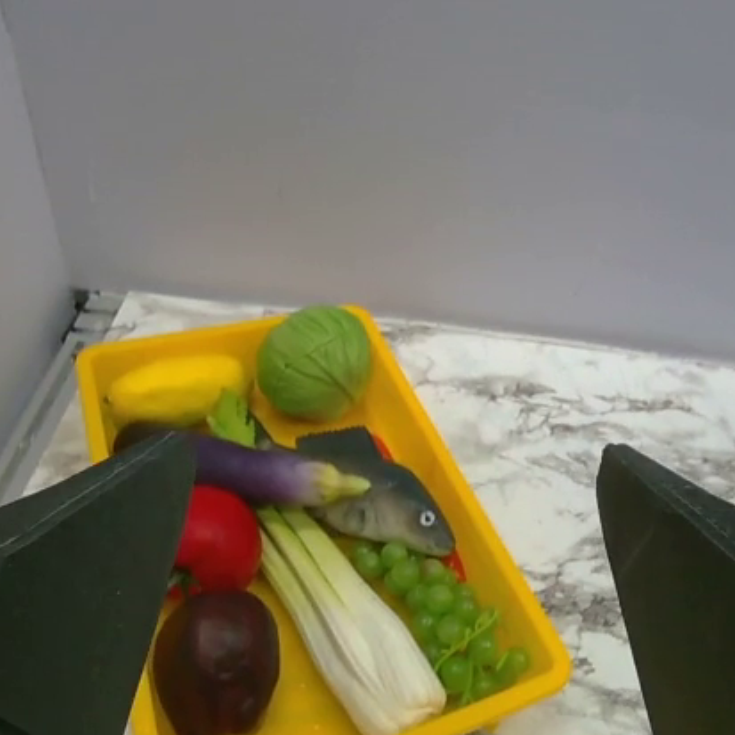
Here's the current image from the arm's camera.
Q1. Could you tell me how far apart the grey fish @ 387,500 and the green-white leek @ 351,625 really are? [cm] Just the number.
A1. 8.9

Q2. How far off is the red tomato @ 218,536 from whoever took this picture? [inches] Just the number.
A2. 17.2

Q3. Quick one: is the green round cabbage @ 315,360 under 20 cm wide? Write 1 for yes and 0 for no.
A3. 1

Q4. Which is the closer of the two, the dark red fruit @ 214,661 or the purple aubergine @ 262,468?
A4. dark red fruit

